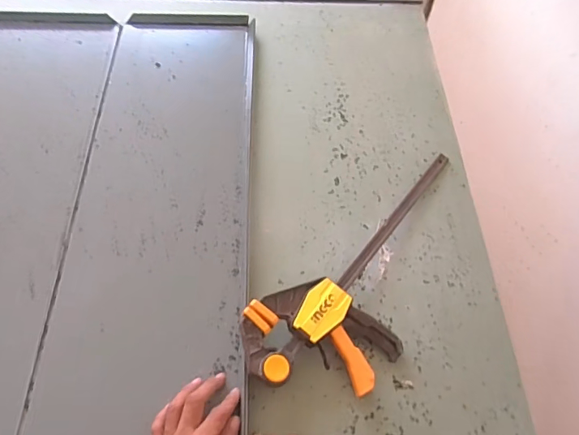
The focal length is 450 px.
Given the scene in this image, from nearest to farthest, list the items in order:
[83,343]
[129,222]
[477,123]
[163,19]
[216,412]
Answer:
[216,412]
[83,343]
[129,222]
[163,19]
[477,123]

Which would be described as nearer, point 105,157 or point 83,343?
point 83,343

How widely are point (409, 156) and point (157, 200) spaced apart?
406 millimetres

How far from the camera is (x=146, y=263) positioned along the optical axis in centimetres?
62.4

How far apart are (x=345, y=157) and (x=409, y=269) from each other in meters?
0.211

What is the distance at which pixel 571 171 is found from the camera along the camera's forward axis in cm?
101.1

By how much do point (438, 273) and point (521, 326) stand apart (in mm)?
639

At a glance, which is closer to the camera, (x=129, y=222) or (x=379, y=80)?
(x=129, y=222)

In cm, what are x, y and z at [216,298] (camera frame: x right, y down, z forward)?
(-9.6, 10.6, 60.0)

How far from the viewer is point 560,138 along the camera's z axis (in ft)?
3.436

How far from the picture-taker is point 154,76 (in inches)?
31.63

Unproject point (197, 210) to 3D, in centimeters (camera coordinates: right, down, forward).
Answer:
(-13.5, -1.0, 66.7)

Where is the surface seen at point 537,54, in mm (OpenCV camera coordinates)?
(624, -410, 1145)

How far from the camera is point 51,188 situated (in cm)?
68.1

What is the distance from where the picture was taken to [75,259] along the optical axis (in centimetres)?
62.3

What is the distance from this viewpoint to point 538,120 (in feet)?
3.691

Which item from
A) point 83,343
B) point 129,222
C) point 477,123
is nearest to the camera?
point 83,343

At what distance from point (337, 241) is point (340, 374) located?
0.613 feet

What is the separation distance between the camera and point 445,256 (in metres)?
0.646

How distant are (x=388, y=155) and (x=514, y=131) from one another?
0.650 meters

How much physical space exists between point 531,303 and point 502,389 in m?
0.632

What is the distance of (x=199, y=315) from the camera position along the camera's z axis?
0.590 metres

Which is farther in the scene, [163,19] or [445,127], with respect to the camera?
[163,19]
